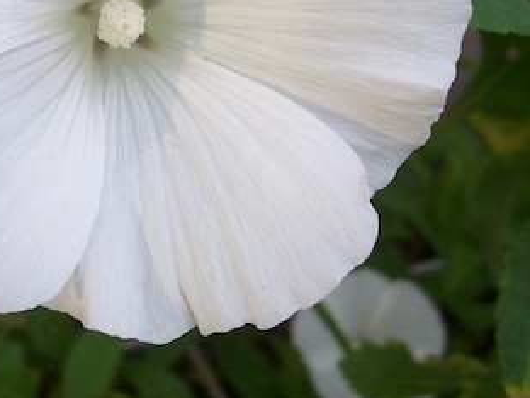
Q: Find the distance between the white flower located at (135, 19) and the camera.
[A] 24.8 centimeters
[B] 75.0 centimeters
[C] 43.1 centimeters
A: [A]
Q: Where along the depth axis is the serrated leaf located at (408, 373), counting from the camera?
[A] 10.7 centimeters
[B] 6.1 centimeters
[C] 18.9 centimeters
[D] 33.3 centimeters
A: [D]
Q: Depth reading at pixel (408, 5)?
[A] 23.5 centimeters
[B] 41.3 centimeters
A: [A]
